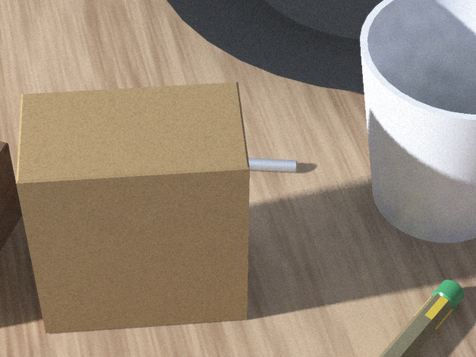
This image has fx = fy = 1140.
- dist the box at x=136, y=205 to the spot at pixel x=414, y=282: 13.8 cm
- camera-to-spot at pixel x=414, y=282 distance: 48.9 cm
- closer one (the spot at pixel x=82, y=65, the spot at pixel x=170, y=250): the spot at pixel x=170, y=250
- the box at x=136, y=205 z distance from camera: 41.8 cm
- 3D distance between the spot at pixel x=170, y=250 and the spot at pixel x=409, y=303: 11.0 cm
- camera depth of the spot at pixel x=242, y=286: 45.9 cm
